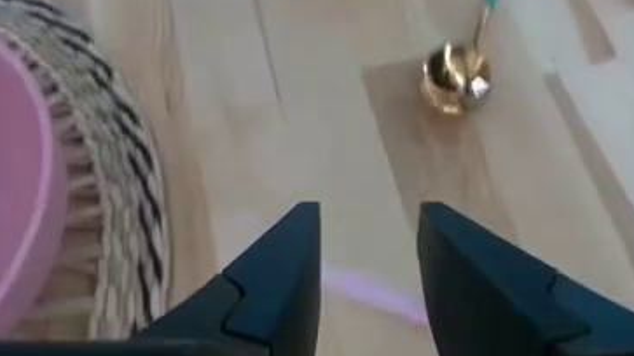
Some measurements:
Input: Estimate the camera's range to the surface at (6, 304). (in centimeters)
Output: 18.9 centimeters
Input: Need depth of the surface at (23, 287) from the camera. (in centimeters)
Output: 19.6 centimeters
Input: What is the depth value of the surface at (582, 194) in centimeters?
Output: 25.9 centimeters
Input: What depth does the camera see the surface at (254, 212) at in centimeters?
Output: 25.9 centimeters
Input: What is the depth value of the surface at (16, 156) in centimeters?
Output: 23.9 centimeters
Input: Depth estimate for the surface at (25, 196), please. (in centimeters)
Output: 24.5 centimeters
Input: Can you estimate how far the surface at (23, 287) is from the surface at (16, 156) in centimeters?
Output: 6.9 centimeters
